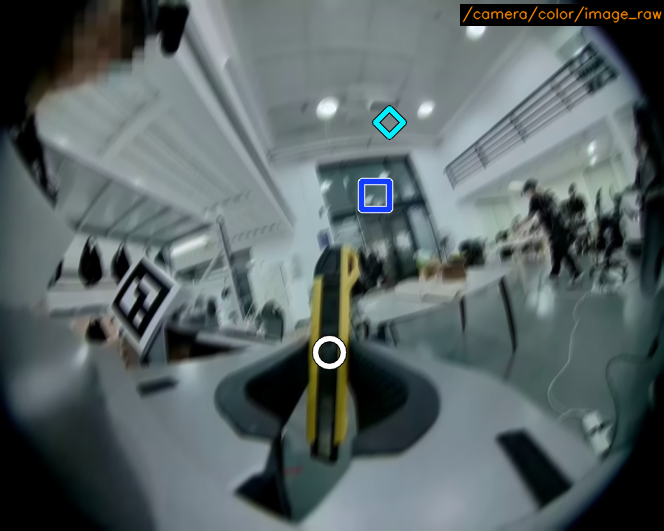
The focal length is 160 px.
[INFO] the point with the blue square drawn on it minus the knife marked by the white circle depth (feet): 15
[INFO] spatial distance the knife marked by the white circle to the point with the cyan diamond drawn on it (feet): 19
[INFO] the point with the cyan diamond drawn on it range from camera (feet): 12
